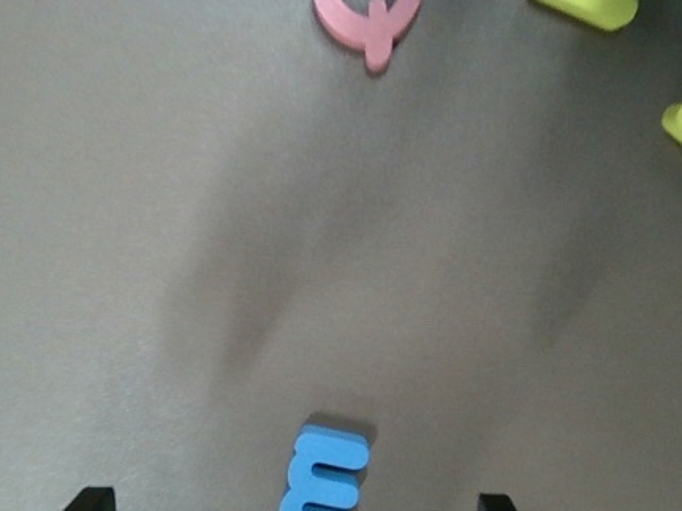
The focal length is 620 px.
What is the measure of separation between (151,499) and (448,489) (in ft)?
0.326

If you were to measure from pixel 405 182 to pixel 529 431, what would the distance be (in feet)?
0.300

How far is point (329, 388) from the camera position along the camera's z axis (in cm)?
19.7

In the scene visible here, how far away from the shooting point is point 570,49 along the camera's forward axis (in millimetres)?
190

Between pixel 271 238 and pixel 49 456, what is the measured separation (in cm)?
10.3

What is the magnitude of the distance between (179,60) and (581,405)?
0.168 meters

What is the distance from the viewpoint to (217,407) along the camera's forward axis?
197mm

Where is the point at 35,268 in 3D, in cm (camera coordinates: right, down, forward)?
(-9.6, 0.4, 19.1)

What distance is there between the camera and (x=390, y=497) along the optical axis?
0.201 m

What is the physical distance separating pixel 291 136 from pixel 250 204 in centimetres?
2.4

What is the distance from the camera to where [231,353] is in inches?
7.68

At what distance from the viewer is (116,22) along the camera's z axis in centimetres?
18.6

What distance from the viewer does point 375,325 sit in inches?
7.71

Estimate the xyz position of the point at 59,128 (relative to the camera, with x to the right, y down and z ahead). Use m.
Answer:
(-0.086, -0.038, 0.188)

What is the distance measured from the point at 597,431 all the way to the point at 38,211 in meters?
0.193

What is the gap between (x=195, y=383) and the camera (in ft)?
0.642

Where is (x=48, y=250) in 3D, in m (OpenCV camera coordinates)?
(-0.092, -0.001, 0.191)

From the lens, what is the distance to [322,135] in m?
0.190
